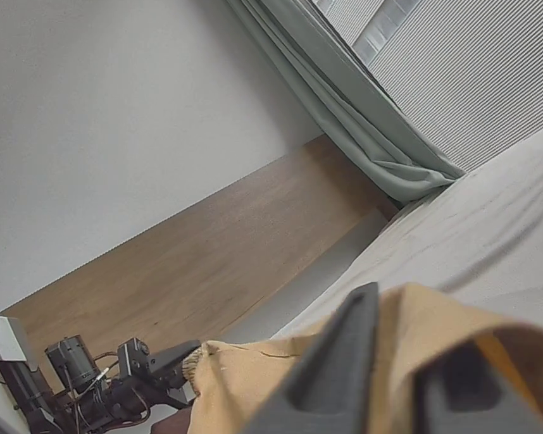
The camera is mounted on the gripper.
Seen from the camera, the spot at (399, 171) lies at a depth of 1.13 meters.
The spot at (474, 169) sits 0.99 meters from the camera.
Between the spot at (94, 43) and the spot at (512, 296), the lens is nearest to the spot at (512, 296).
Relative to the camera, the spot at (195, 133) sits at a depth of 1.28 meters.
The distance from the camera to the spot at (239, 62) is 1.42 meters.
